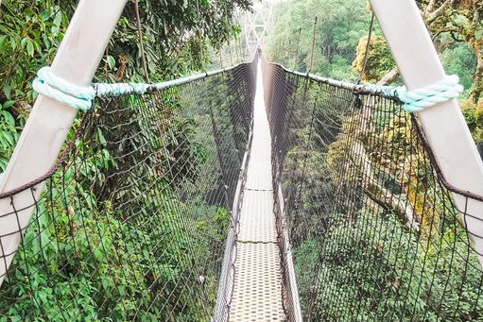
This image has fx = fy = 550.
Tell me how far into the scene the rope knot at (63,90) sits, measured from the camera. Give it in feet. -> 5.9 ft or so.
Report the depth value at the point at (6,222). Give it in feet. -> Roughly 5.9 ft.
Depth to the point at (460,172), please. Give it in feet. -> The depth is 5.8 ft.
